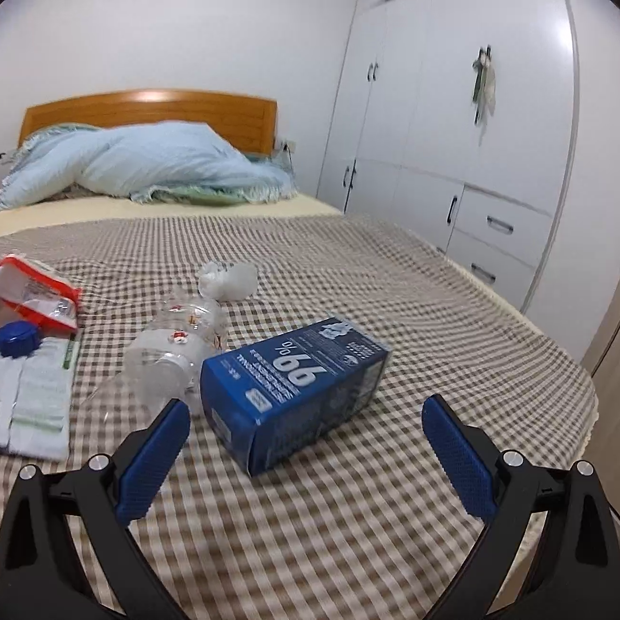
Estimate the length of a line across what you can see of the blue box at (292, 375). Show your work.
True span ≈ 7.9 cm
Endpoints: (269, 338), (326, 431)
Span in pixels = √((326 - 269)² + (431 - 338)²) = 109 px
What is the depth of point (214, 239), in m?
0.575
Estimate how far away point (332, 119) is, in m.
1.852
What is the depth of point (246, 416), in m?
0.151
